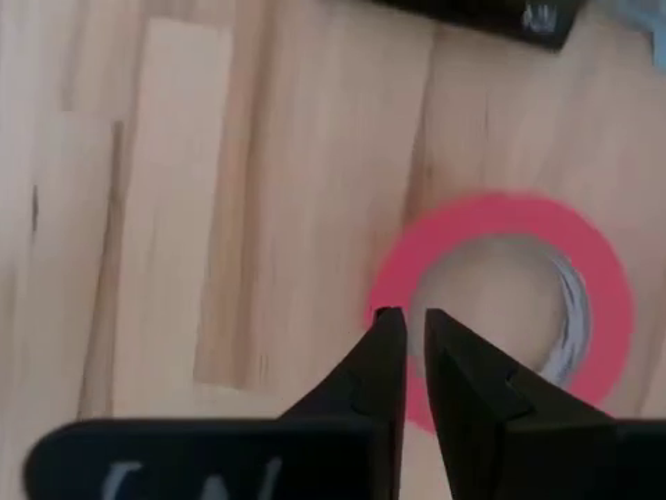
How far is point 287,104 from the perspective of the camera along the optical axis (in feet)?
0.718

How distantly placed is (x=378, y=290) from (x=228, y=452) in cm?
17.0

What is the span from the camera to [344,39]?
211 millimetres

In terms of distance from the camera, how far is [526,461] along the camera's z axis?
0.163ft

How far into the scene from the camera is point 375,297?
205 millimetres

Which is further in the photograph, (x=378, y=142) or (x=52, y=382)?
(x=52, y=382)

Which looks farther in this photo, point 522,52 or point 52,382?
point 52,382

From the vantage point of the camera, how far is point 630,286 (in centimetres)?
20.8

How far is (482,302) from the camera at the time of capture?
0.717ft

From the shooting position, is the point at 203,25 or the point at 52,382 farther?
the point at 52,382

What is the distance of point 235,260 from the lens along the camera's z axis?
0.763 feet

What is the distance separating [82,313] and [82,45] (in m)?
0.134

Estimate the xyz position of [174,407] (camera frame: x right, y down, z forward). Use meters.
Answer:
(-0.084, 0.084, 0.248)

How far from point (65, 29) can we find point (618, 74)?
26.4 centimetres

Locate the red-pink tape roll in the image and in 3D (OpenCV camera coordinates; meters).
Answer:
(511,297), at (0.089, 0.024, 0.216)

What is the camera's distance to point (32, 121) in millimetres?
237

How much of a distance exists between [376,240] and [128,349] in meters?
0.143

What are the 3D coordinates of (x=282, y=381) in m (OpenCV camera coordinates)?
(-0.026, 0.069, 0.238)
